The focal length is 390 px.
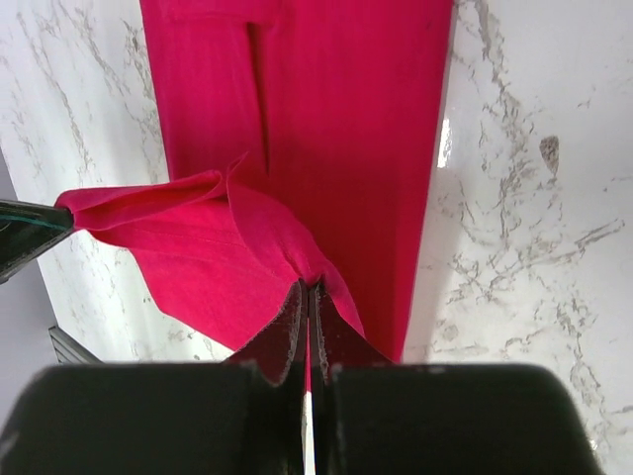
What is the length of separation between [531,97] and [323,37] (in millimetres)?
103

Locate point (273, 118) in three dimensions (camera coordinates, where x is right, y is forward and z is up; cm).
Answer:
(-2.5, 23.4, 7.3)

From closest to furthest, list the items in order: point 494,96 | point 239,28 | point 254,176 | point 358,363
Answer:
1. point 358,363
2. point 494,96
3. point 239,28
4. point 254,176

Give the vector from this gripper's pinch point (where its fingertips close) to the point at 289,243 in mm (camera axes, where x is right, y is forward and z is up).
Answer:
(-8, 4, 19)

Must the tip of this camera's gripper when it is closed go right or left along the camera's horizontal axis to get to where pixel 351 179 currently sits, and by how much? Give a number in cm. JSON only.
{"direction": "right", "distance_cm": 2.2}

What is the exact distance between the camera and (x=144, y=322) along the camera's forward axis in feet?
1.500

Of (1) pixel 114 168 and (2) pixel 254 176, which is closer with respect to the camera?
(2) pixel 254 176

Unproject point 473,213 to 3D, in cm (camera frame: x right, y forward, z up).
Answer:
(7.7, 18.6, 1.2)

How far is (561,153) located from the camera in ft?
0.515

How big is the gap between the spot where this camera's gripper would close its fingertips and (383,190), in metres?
0.084

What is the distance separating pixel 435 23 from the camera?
167mm

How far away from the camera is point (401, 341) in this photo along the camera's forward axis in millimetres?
235

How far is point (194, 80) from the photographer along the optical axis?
0.262 metres

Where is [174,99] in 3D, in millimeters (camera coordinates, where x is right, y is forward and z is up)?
(-102, 281, 102)

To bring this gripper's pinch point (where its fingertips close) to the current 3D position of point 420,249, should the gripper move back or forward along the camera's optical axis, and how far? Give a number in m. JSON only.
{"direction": "forward", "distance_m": 0.061}

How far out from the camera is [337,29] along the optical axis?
19.1 centimetres

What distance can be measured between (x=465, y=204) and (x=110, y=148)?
339 millimetres

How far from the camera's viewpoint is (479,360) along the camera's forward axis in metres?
0.210

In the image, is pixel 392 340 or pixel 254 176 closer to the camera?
pixel 392 340

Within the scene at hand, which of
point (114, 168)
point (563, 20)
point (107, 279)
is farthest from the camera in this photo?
point (107, 279)

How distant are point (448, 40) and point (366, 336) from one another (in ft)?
0.553

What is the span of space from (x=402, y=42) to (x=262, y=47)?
85 millimetres

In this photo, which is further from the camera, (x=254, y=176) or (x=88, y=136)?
(x=88, y=136)

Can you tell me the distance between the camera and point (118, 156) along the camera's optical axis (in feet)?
1.216

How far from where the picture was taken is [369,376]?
33 mm

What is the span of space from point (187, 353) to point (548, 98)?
0.395m

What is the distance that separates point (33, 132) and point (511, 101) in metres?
0.542
